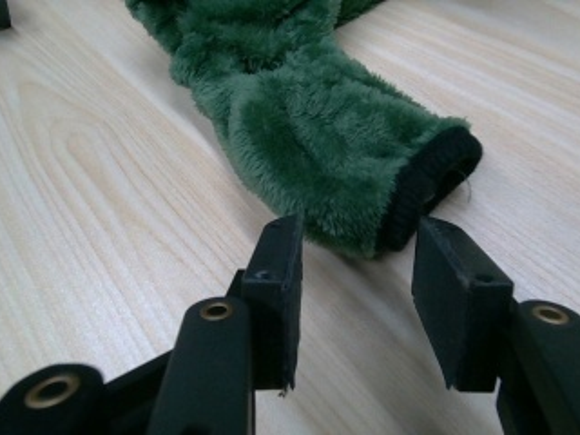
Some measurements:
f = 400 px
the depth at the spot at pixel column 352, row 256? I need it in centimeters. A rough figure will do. approximately 12 cm
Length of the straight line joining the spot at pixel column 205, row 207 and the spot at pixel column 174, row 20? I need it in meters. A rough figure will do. approximately 0.08 m
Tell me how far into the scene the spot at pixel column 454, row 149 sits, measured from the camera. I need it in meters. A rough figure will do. approximately 0.10 m
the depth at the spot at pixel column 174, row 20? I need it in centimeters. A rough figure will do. approximately 17 cm
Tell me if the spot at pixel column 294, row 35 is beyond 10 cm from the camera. yes
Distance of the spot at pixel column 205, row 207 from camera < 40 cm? yes
